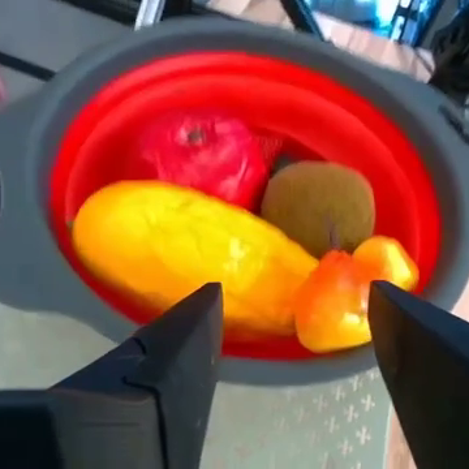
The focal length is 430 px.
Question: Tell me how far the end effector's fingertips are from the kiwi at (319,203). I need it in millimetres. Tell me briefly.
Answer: Something like 88 mm.

